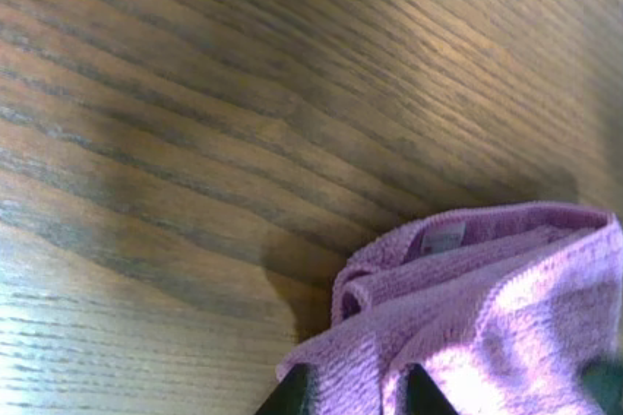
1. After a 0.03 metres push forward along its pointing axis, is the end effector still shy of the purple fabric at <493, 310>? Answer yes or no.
Yes
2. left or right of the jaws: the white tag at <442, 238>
It's right for the white tag at <442, 238>.
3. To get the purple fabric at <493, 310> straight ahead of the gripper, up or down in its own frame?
You'd move down.
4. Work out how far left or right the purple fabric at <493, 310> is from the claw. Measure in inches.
Something like 1.9 inches to the right.
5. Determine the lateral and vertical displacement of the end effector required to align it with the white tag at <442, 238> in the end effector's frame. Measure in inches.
Shift 1.5 inches to the right and 0.9 inches down.
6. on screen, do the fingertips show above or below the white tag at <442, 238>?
In the shot, the fingertips are below the white tag at <442, 238>.
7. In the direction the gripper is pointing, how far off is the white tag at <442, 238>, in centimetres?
About 10.3 centimetres along the axis.
